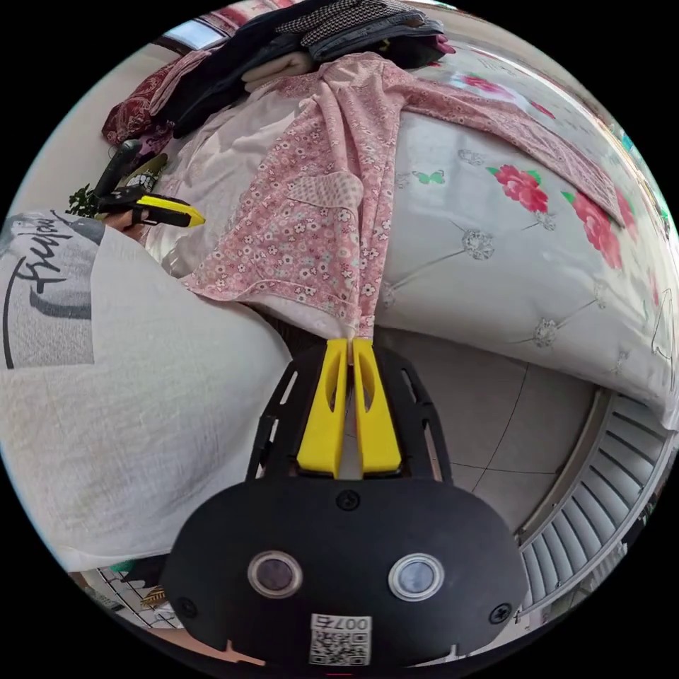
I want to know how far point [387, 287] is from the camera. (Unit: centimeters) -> Point [387, 287] lies at roughly 18.5 cm from the camera.
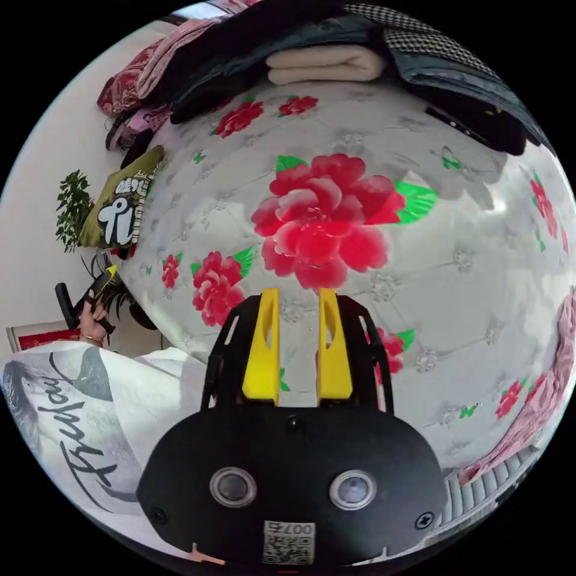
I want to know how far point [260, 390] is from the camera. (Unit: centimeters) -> Point [260, 390] lies at roughly 6.0 cm from the camera.
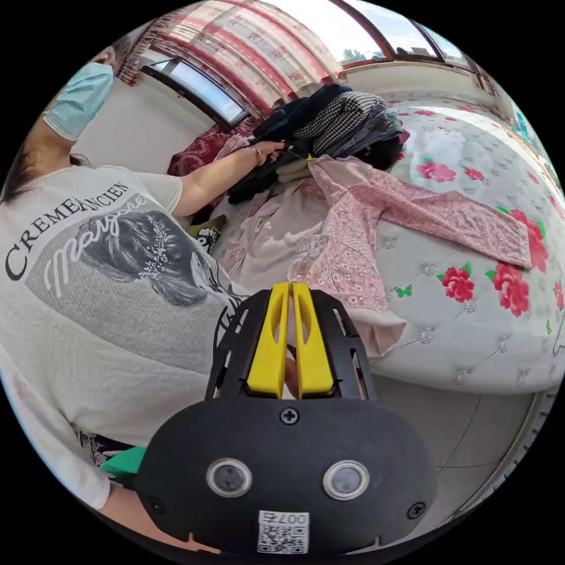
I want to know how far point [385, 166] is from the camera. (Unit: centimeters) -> Point [385, 166] lies at roughly 40.4 cm from the camera.
